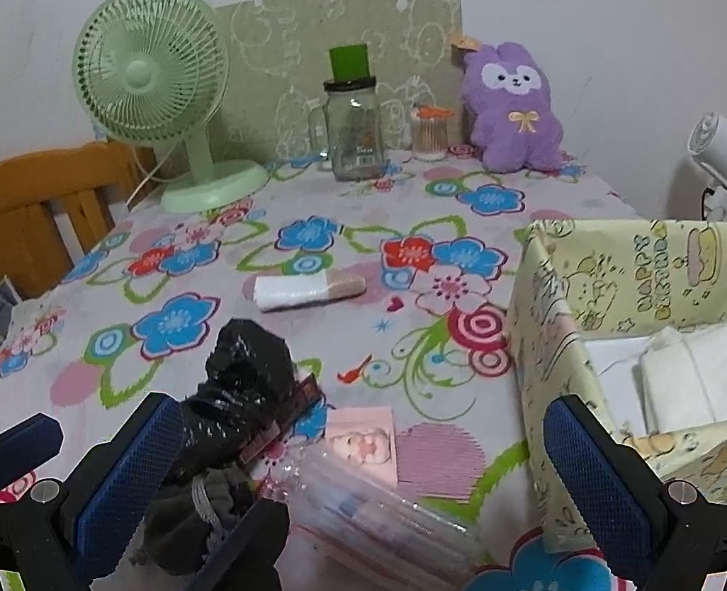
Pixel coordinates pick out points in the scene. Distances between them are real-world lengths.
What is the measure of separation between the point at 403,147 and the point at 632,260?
539mm

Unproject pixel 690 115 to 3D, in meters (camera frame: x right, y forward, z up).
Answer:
(0.650, 0.629, 0.347)

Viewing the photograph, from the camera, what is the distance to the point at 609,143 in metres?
0.683

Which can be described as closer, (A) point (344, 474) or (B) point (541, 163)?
(A) point (344, 474)

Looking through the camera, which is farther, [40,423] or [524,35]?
[524,35]

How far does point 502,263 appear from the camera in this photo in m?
0.386

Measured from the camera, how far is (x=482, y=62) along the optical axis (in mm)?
573

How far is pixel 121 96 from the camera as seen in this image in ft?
1.437

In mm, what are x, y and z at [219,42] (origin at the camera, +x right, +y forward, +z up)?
(-173, 439, 300)

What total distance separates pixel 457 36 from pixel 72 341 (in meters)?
0.671

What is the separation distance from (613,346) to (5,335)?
103.9cm

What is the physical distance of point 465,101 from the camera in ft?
1.962

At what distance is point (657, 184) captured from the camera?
72.1cm

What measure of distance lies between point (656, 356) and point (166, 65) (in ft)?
1.816

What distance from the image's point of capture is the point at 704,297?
0.237 metres

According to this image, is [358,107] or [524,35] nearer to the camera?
[358,107]

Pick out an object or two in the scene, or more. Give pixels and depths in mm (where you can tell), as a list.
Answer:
- pale yellow fabric storage box (650, 278): 237 mm
- clear ribbed plastic packet (380, 519)
- table (239, 285): 405 mm
- pink card (363, 444): 236 mm

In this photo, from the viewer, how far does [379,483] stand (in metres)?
0.193
